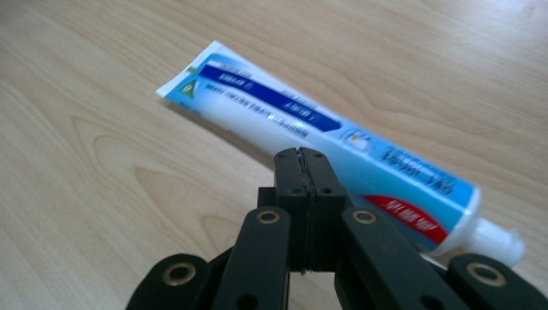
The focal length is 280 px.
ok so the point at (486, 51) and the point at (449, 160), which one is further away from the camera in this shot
My answer is the point at (486, 51).

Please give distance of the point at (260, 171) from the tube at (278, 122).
About 3.6 cm.

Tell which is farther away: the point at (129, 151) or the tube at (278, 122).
The point at (129, 151), I'd say.

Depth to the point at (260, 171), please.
Maybe 17.2 cm.

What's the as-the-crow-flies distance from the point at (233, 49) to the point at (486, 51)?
~18.0 cm

